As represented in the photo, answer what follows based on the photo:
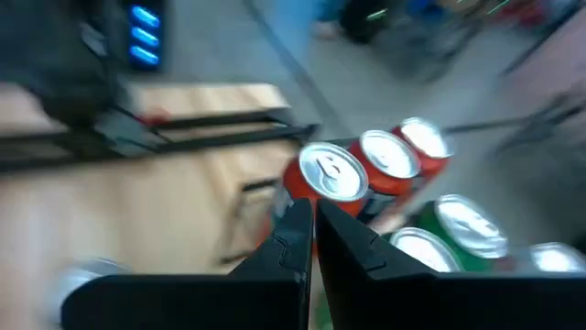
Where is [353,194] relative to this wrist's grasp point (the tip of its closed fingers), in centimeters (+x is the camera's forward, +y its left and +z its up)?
(10.0, -3.4, -0.4)

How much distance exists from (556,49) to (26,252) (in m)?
4.57

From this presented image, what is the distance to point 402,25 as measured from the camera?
3.21 metres

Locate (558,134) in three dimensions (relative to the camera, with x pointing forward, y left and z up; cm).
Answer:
(253.8, -231.3, 24.6)

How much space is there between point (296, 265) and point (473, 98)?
4147 millimetres

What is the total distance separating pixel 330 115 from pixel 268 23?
1.31m

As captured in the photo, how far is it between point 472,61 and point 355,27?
92.26 inches

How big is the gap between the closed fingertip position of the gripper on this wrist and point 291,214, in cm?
2.3

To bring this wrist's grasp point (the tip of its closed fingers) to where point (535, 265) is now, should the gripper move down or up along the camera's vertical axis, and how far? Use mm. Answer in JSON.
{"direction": "down", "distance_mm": 63}

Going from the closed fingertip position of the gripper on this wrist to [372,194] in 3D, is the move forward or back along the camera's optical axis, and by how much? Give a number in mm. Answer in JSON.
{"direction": "forward", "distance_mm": 136}

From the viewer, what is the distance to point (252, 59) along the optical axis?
7.690 ft

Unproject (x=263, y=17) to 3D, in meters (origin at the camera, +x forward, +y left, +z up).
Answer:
(2.910, 0.274, 1.426)

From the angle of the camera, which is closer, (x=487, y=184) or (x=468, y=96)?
(x=487, y=184)

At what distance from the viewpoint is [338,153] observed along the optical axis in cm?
22.8

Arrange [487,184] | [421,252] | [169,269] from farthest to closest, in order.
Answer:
[487,184] → [169,269] → [421,252]

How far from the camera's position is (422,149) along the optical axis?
0.920 feet

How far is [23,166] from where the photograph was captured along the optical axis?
15.59 inches

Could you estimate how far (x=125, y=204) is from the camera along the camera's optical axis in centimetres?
41.7

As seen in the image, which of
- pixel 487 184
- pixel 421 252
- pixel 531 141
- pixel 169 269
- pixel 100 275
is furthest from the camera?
pixel 531 141

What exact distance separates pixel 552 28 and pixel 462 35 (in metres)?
1.17

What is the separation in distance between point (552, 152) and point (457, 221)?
3385mm

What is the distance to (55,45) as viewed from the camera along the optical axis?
1.122 ft

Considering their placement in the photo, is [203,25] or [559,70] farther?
[559,70]

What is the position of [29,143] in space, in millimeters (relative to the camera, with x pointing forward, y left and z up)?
(409, 364, 27)

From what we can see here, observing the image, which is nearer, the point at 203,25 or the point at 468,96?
the point at 203,25

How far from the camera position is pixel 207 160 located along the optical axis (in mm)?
518

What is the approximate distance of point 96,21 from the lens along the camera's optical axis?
1.156 feet
